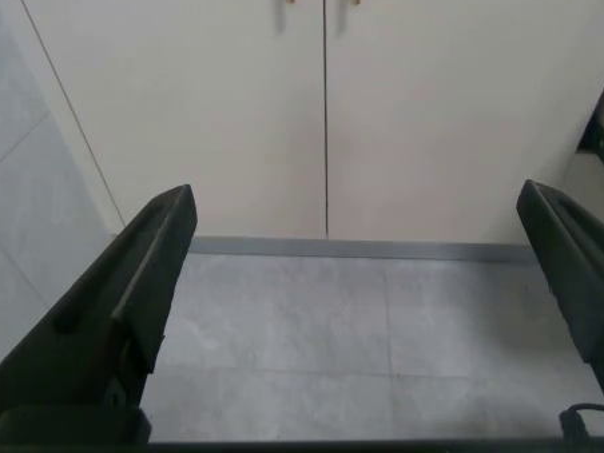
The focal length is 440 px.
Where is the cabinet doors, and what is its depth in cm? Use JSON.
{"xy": [316, 92], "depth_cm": 68.6}
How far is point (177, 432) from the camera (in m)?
0.738
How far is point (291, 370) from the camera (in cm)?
82.9
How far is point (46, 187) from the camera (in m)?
0.707
